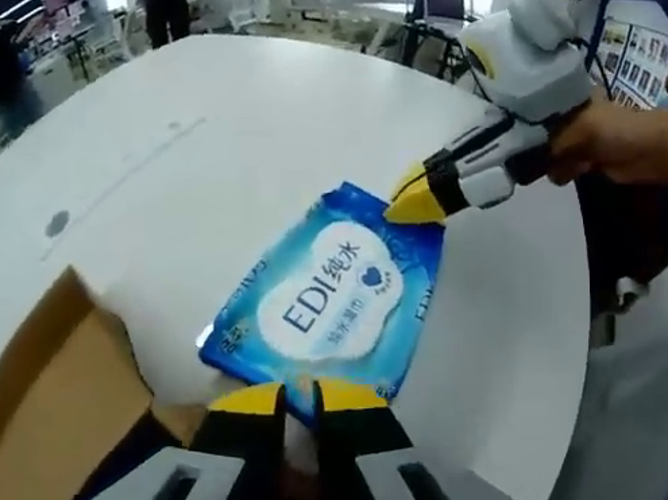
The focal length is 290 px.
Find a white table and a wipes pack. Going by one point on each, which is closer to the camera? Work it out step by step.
White table: at (196, 136), depth ≈ 33.5 cm
Wipes pack: at (331, 295), depth ≈ 17.7 cm
Depths: 17.7 < 33.5
Closer to the camera: wipes pack
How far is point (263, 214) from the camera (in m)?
0.259
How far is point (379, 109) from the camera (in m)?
0.378
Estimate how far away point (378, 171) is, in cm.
29.6
